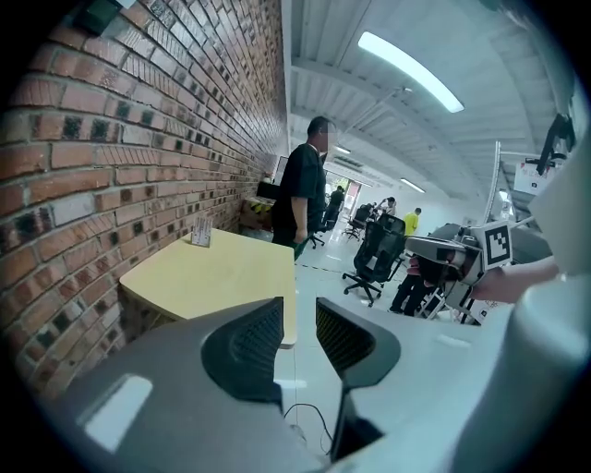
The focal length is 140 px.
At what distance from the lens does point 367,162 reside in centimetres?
380.5

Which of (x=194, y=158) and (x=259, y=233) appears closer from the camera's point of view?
(x=194, y=158)

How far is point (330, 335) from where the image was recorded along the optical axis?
8.2cm

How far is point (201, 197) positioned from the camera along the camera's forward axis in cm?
71.4

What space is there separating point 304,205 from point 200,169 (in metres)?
0.658

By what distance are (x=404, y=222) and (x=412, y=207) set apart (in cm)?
374.2

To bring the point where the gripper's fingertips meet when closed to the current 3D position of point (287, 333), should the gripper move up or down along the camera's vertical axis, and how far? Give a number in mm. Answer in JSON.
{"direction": "down", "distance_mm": 231}

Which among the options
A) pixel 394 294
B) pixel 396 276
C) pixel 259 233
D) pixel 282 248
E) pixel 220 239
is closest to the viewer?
pixel 220 239

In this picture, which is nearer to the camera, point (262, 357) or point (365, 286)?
point (262, 357)

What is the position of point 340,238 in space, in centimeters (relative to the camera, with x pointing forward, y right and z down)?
(418.1, 133.2, 19.3)

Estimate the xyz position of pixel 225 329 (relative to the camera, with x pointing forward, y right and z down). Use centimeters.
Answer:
(5.5, -3.4, 4.7)

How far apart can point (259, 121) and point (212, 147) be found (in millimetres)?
839

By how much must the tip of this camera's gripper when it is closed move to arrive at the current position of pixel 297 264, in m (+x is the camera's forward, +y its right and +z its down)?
(2.005, 0.004, 0.444)

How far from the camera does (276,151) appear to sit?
2.693m

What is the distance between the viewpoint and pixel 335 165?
399.0cm

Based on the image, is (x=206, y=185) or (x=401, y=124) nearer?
(x=206, y=185)

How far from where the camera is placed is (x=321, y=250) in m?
2.914

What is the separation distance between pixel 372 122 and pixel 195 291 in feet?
12.021

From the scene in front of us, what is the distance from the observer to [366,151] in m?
3.528

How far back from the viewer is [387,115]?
1820mm

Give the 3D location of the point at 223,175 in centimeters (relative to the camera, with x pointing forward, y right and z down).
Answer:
(88.6, -52.9, -41.1)

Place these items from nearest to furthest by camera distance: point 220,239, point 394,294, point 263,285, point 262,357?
1. point 262,357
2. point 263,285
3. point 220,239
4. point 394,294

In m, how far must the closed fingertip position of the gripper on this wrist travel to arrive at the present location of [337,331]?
0.040

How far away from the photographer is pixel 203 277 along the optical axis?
0.438 metres

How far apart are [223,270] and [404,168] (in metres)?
5.014

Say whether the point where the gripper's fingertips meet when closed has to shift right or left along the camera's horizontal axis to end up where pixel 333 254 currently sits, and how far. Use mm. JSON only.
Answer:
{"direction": "right", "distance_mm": 780}

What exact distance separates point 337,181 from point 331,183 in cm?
19.0
